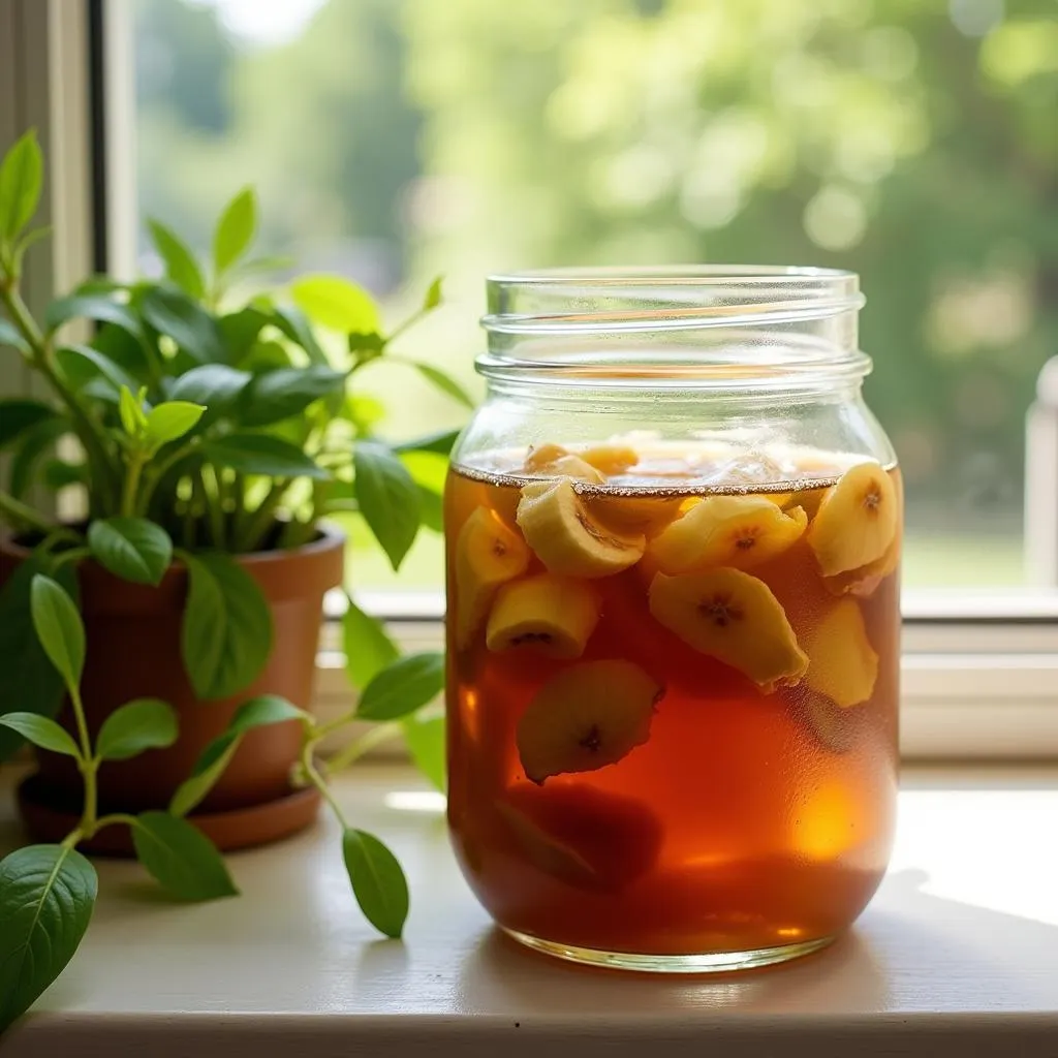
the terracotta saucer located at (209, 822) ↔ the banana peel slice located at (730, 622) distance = 18.1 centimetres.
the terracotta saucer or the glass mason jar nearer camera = The glass mason jar.
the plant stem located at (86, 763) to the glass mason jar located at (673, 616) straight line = 16.0 centimetres.
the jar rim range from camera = 52.0 centimetres.
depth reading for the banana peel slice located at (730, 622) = 49.9 centimetres.
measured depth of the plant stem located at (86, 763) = 56.2 centimetres.
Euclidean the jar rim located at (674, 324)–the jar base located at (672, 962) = 14.8 centimetres.
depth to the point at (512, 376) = 54.3 centimetres.
